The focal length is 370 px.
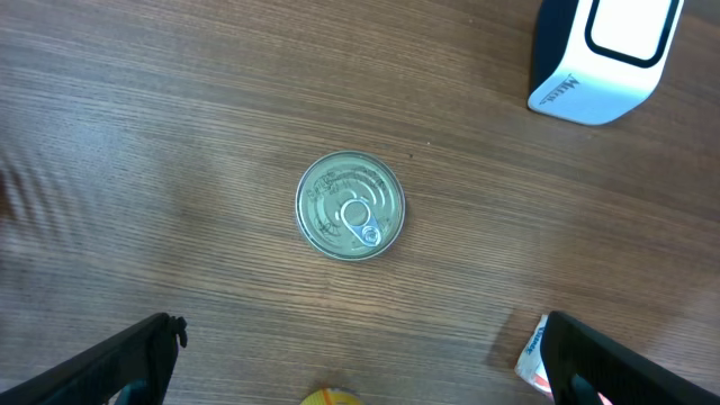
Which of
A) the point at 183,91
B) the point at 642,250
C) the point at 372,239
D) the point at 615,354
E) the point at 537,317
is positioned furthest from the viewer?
the point at 642,250

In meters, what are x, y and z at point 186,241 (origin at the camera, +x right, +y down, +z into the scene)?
(-0.121, 0.026, 0.253)

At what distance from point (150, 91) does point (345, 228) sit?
17.7cm

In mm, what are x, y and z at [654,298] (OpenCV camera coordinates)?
(265, 86, 325)

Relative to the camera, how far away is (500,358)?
0.934ft

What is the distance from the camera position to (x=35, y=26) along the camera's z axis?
0.258 metres

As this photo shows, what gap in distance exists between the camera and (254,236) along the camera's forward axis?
263mm

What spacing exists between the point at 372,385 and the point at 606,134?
0.313m

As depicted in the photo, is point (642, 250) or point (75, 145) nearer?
point (75, 145)

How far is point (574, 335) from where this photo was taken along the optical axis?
0.081 meters

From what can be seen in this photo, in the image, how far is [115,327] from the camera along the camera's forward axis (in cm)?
23.4

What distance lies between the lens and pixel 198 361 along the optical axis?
241 mm

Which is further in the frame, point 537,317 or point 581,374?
point 537,317

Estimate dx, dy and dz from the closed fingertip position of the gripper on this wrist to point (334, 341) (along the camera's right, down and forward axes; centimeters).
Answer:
(-1.8, 6.5, 16.6)

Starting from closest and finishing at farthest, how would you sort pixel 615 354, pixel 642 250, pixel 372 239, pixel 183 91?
1. pixel 615 354
2. pixel 372 239
3. pixel 183 91
4. pixel 642 250

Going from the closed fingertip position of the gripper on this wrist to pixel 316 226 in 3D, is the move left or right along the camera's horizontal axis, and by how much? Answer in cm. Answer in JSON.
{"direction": "left", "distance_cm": 2.8}

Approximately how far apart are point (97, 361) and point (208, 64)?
26.0cm

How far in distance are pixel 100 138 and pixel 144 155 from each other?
0.031 meters

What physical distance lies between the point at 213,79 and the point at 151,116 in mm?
53

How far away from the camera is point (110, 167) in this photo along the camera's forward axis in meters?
0.252

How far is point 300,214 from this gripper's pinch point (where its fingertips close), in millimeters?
155

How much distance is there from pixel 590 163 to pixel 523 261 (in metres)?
0.120

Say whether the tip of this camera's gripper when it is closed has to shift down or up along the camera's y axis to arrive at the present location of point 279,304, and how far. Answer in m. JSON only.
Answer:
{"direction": "down", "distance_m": 0.038}

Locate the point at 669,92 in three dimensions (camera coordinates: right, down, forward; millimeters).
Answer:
(321, -115, 374)

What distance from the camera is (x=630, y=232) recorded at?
33.2 centimetres

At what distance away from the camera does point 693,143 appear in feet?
1.209

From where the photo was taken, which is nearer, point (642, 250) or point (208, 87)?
point (208, 87)
